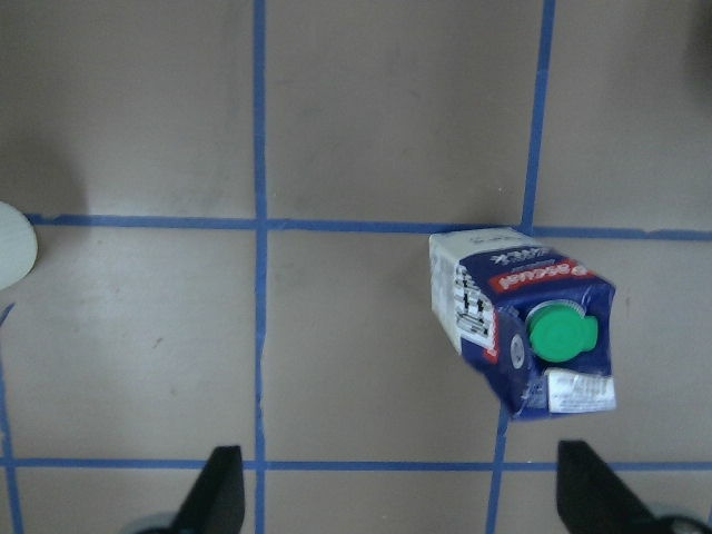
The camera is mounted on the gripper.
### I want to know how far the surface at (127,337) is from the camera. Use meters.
Roughly 0.476 m.

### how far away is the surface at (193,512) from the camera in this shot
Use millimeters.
The depth is 111 mm.

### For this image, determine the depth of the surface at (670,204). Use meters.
Around 0.463 m.

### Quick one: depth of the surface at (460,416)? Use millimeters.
Depth: 507 mm.

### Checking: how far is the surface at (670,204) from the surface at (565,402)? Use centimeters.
It comes to 27.8 cm.

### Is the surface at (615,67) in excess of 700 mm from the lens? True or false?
false

